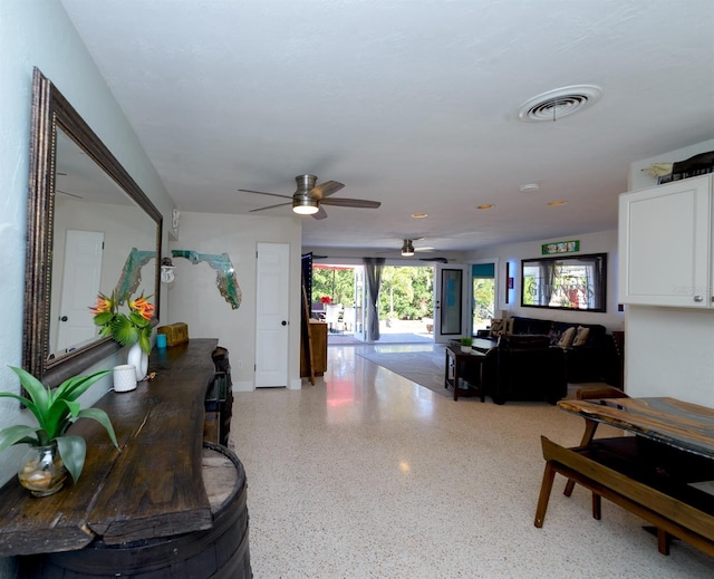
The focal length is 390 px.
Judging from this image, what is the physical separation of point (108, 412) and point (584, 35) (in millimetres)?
2396

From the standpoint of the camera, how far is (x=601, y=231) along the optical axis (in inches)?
258

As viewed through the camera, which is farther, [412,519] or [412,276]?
[412,276]

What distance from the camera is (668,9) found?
1367mm

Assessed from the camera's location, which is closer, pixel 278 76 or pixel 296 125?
pixel 278 76

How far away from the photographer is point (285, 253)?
5.38m

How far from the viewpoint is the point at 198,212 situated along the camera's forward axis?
504cm

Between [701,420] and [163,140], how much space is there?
355cm

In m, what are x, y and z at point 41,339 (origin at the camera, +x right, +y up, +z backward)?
(-0.94, -0.15, -1.18)

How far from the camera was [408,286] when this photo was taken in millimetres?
14227

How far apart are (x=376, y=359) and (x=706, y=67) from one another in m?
6.67

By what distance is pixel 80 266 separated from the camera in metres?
1.54

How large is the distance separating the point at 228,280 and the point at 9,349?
13.8ft

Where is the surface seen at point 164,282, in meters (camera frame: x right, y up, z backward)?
(-1.88, 0.07, -3.85)

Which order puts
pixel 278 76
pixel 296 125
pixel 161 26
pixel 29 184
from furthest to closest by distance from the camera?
pixel 296 125 → pixel 278 76 → pixel 161 26 → pixel 29 184

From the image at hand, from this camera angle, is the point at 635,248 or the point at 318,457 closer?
the point at 635,248

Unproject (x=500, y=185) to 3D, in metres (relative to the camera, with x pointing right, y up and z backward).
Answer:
(1.33, 0.97, -3.67)

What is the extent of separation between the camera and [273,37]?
1.53 metres

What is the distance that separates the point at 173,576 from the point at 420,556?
1557mm

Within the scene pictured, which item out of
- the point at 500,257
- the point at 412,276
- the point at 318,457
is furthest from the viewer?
the point at 412,276

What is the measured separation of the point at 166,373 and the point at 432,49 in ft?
7.37

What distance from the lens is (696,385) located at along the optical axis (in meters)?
2.56

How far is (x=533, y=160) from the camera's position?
2.93 meters
